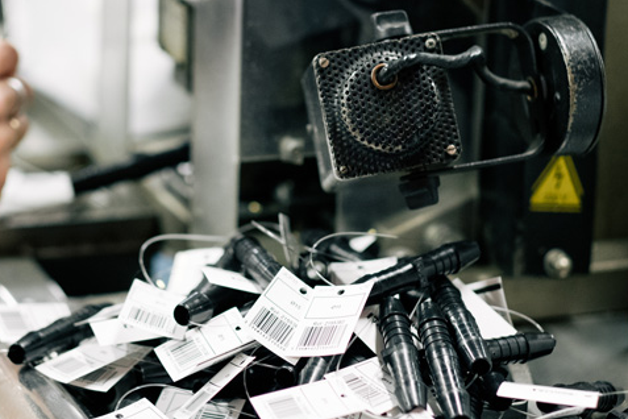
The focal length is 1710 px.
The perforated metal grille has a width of 8.0 centimeters.
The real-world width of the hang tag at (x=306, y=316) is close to 3.6 centimeters.
